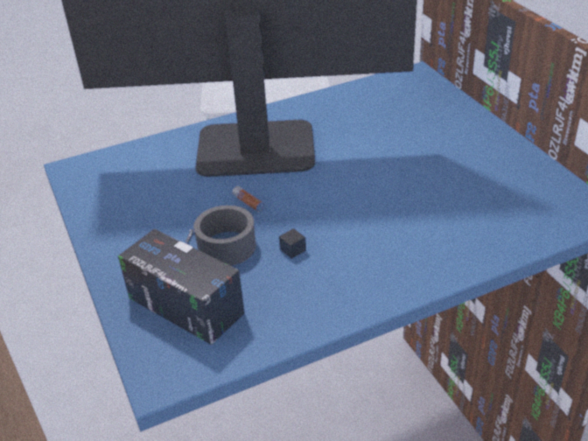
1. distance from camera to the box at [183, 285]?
1.02 meters
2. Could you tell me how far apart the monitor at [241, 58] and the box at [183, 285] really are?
0.45 meters
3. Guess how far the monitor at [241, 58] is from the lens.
1.28 meters
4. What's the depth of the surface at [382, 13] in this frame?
1.26 meters
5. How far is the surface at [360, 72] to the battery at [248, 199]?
0.30 meters
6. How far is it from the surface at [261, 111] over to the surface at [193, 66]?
0.14 meters
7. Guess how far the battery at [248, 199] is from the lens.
1.28 meters
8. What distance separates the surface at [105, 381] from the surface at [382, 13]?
1.42 meters
